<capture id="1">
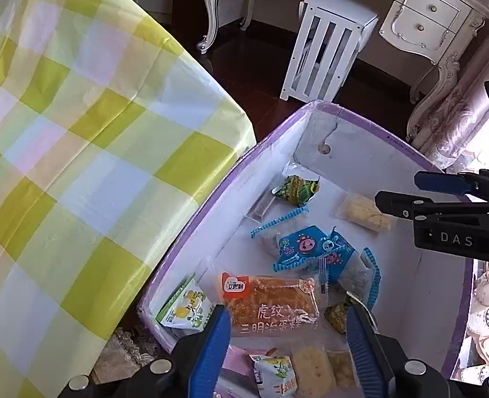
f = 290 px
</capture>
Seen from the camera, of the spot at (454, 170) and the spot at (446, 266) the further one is the spot at (454, 170).
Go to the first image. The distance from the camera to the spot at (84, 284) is 15.8 cm.
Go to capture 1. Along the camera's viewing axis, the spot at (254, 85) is 130.6 cm out.
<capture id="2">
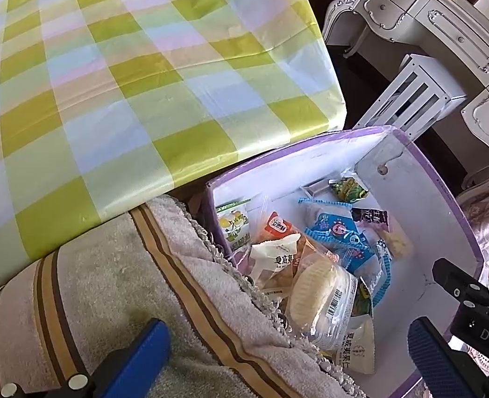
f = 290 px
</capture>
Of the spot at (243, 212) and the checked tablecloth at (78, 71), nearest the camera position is the checked tablecloth at (78, 71).
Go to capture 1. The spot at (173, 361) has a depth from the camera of 7.5 cm.
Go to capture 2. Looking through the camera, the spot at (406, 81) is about 96.0 cm away.
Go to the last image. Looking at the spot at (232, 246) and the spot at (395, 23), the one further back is the spot at (395, 23).
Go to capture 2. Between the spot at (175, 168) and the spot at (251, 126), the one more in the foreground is the spot at (175, 168).
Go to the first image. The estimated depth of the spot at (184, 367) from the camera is 7.4 cm.
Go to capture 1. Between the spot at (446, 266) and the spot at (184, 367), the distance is 32.8 cm.
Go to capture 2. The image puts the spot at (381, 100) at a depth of 108.9 cm.
